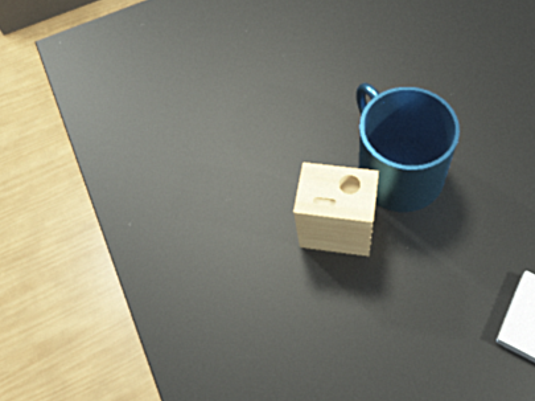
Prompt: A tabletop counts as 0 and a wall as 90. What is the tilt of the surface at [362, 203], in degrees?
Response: 0

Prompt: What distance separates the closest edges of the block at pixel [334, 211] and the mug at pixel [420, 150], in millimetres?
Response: 6

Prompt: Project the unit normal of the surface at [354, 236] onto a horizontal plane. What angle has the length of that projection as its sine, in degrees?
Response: 90

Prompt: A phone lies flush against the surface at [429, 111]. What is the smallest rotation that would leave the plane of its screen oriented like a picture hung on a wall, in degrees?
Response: 0

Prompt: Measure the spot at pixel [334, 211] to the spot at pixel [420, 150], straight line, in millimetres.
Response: 152

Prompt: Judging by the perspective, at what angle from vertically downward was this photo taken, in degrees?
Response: 27

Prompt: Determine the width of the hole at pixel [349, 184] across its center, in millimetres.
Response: 19

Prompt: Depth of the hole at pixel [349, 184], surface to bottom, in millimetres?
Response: 11

